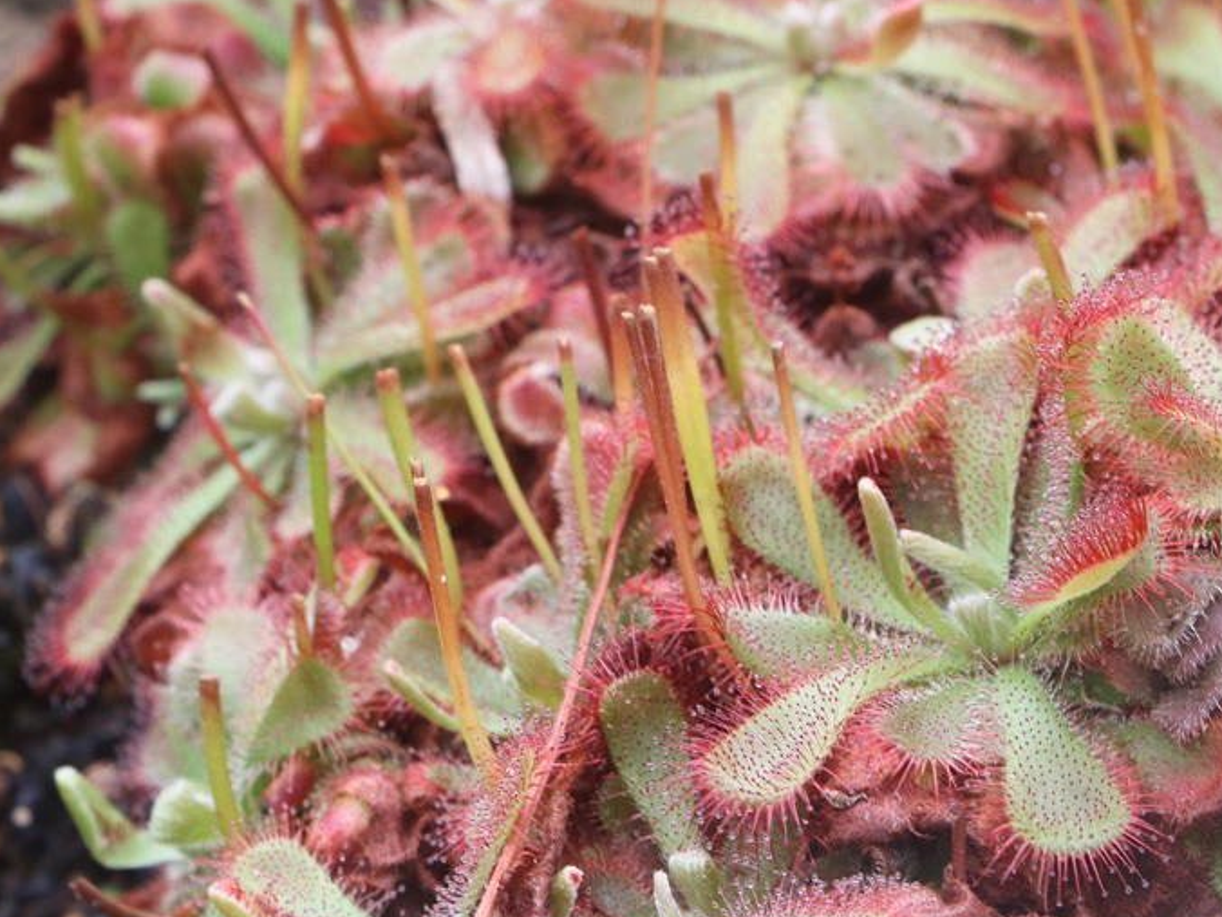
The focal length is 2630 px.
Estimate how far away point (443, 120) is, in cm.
32.8
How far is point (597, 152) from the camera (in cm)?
32.4
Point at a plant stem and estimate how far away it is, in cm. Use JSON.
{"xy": [519, 822], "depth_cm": 24.9}
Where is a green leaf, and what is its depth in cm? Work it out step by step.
Pixel: (991, 440)
Endpoints: (984, 561), (998, 335)
Span in pixels = √((998 − 984)² + (561 − 335)²) = 226 px
Physical span ≈ 2.2 cm
Depth = focal length × physical span / span in pixels = 2630 × 2.2 / 226 = 25.6 cm
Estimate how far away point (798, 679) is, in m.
0.248
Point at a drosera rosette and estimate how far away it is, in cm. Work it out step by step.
Pixel: (953, 628)
Endpoints: (948, 340), (996, 867)
Span in pixels = √((996 − 948)² + (867 − 340)²) = 529 px
Physical span ≈ 5.0 cm
Depth = focal length × physical span / span in pixels = 2630 × 5.0 / 529 = 24.9 cm
